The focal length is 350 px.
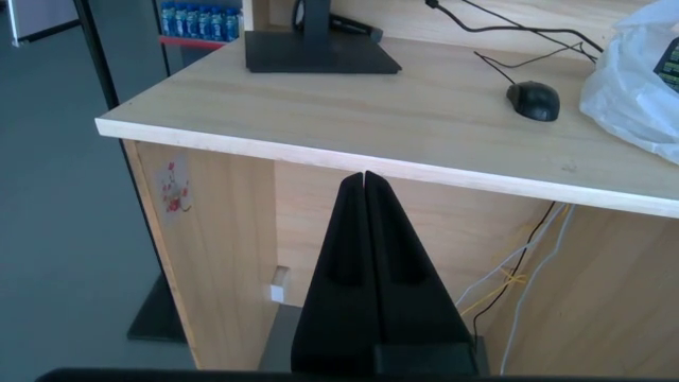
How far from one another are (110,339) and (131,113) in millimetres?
1019

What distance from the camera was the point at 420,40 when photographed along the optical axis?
2.017 feet

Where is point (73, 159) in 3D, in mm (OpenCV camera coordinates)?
(-1214, -179, 1603)

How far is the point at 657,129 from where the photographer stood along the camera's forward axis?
1.089 ft

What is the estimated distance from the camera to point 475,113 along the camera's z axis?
1.260ft

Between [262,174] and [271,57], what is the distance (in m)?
0.32

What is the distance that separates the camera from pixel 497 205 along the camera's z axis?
0.81 metres

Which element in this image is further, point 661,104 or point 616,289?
point 616,289

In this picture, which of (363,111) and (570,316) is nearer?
(363,111)

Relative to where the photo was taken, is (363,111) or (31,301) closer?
(363,111)

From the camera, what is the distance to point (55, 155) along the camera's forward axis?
1625 millimetres

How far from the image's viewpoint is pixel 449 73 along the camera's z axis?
487mm

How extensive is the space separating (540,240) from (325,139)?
2.471 feet

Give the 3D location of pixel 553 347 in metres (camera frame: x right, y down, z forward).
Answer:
(0.502, 0.340, 0.768)

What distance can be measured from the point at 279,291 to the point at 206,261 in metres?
0.52

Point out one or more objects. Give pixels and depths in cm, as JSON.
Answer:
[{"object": "table", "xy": [424, 117], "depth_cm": 36.2}]

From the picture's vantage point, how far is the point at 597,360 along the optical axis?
2.075ft

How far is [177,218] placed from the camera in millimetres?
424
